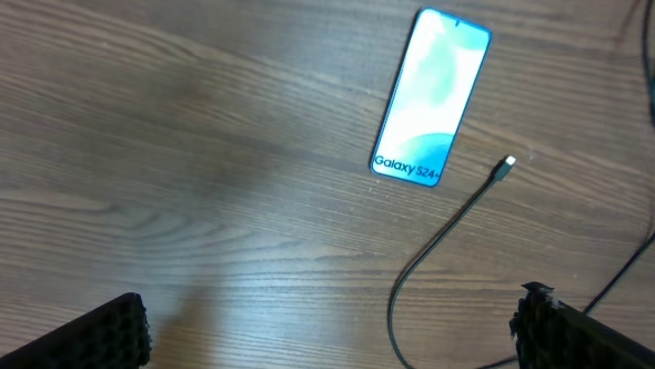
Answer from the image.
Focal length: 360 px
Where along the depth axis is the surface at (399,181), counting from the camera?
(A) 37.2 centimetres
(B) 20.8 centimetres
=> A
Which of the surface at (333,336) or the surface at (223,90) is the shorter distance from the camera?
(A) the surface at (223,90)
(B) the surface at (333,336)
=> A
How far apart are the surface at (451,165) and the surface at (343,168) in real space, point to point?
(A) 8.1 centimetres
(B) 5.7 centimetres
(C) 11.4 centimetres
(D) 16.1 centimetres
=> C
